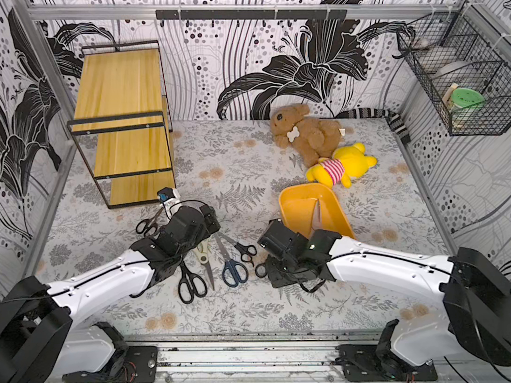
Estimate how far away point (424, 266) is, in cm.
47.8
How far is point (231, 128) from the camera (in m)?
1.23
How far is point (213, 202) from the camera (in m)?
1.02
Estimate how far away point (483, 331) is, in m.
0.42
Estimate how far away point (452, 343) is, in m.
0.50
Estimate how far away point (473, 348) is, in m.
0.46
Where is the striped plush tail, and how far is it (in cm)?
(354, 112), 123.8 cm
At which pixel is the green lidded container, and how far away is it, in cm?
(463, 101), 79.8 cm
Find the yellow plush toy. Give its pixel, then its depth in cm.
(344, 165), 102.5 cm
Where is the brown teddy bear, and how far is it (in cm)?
(314, 140), 103.4 cm
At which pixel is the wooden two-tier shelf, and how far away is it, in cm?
(125, 138), 95.7 cm
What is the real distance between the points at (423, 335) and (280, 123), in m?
0.70
